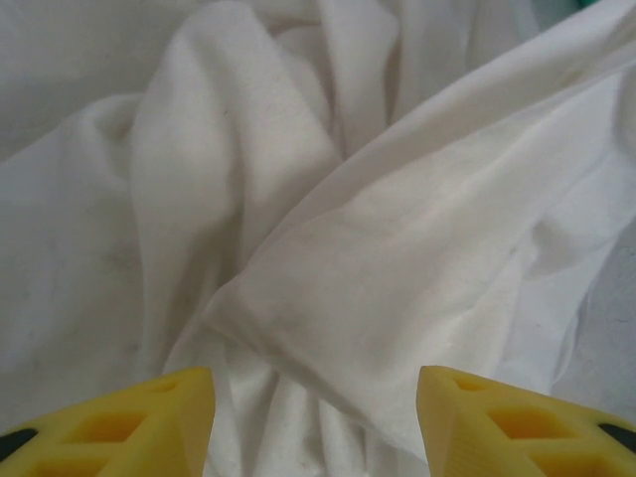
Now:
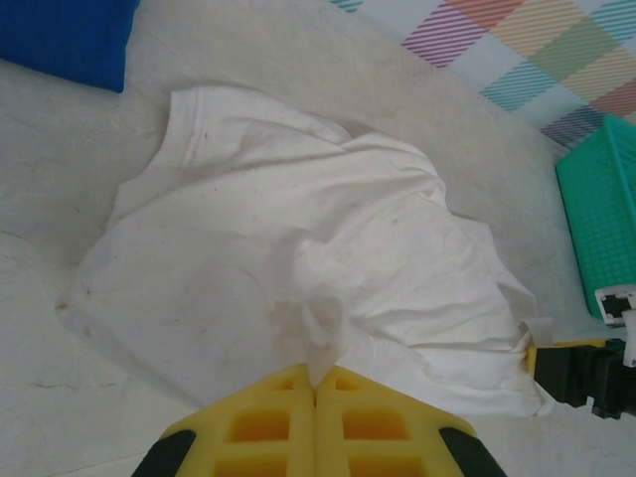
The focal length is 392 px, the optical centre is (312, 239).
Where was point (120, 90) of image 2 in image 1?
out of view
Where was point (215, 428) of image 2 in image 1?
on the gripper
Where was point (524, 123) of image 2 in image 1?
out of view
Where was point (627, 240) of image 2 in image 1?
out of view
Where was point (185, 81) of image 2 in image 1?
out of view
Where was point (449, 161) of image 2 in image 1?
out of view
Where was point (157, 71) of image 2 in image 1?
out of view
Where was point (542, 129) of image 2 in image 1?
out of view
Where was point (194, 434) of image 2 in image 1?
on the gripper
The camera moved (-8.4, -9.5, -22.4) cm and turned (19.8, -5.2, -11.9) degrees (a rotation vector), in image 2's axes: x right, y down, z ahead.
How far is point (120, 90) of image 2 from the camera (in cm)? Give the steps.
In image 1: out of view, so can't triangulate
Estimated depth ≈ 31.8 cm
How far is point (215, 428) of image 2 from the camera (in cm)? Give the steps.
In image 1: it moves with the camera, so can't triangulate
Estimated depth ≈ 6.4 cm
